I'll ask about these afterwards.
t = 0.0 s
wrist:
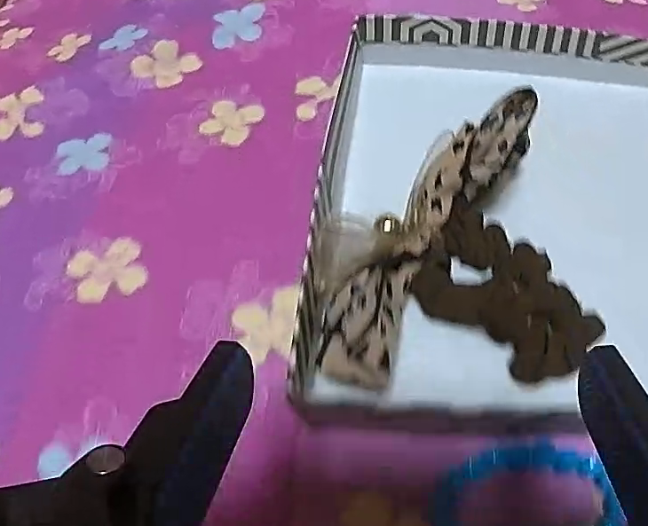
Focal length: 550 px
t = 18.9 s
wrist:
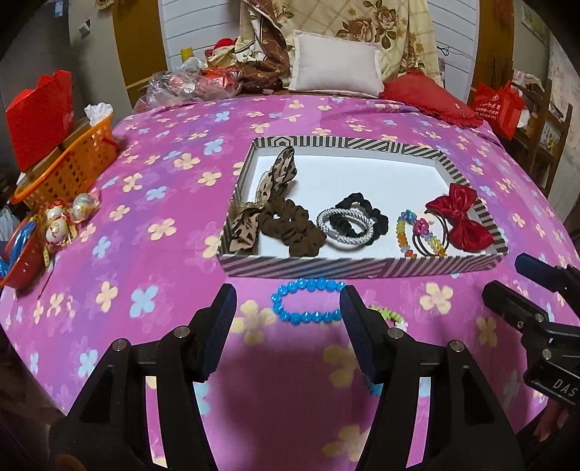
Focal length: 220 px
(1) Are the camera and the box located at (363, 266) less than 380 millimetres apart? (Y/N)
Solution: Y.
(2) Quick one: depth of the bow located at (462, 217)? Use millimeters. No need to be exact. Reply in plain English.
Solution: The estimated depth of the bow located at (462, 217) from the camera is 227 millimetres.
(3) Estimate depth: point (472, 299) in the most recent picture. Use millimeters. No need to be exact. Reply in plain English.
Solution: Relative to the camera, point (472, 299) in the most recent picture sits at a depth of 178 millimetres.
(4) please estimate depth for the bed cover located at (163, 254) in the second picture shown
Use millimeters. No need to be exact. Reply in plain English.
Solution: The distance from the camera to the bed cover located at (163, 254) in the second picture shown comes out to 235 millimetres.
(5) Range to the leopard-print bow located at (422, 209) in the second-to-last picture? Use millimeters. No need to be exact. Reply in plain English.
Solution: The distance between the lens and the leopard-print bow located at (422, 209) in the second-to-last picture is 231 millimetres.
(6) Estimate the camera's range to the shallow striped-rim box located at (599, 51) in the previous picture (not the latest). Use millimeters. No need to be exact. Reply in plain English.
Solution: The estimated depth of the shallow striped-rim box located at (599, 51) in the previous picture (not the latest) from the camera is 283 millimetres.
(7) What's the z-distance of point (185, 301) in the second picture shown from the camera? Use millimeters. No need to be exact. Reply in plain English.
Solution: Point (185, 301) in the second picture shown appears at a camera distance of 197 millimetres.
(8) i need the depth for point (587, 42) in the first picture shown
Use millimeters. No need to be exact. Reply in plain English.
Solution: In camera coordinates, point (587, 42) in the first picture shown has a depth of 280 millimetres.
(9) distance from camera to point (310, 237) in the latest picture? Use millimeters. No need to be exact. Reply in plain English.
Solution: The depth of point (310, 237) in the latest picture is 218 millimetres.
